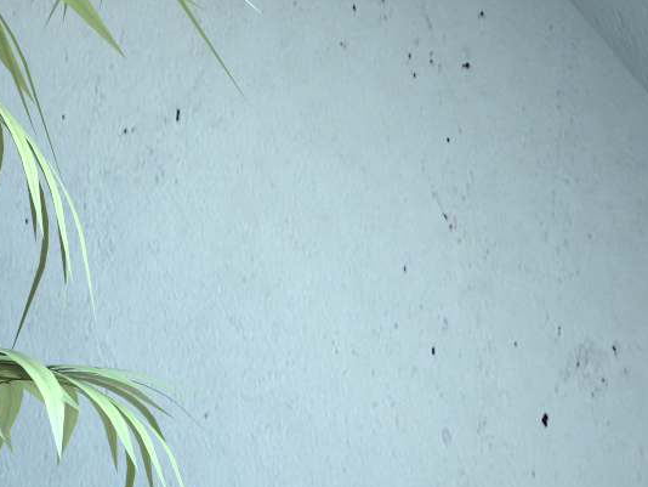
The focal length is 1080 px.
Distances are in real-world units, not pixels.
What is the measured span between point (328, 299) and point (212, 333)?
0.52 feet

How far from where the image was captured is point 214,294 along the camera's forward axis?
56.0 inches

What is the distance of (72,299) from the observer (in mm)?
1413

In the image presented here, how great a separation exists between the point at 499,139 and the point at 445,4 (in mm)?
197

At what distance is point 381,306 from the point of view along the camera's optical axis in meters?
1.43

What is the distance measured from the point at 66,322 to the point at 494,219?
23.0 inches

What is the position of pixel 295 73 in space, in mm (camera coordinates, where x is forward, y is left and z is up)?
(1439, 38, 228)

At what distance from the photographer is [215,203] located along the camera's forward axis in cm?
143

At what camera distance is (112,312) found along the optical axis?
1415 mm

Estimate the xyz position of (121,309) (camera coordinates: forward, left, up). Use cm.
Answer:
(142, 27, -9)

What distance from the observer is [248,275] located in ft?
4.68

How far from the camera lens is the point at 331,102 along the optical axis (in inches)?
56.7

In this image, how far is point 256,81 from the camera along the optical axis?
4.71 feet

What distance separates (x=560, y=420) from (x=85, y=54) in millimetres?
798

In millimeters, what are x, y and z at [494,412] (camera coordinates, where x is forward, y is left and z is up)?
(1436, -226, -224)

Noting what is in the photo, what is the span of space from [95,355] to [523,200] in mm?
605

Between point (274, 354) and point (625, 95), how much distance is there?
23.2 inches

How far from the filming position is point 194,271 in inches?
56.0
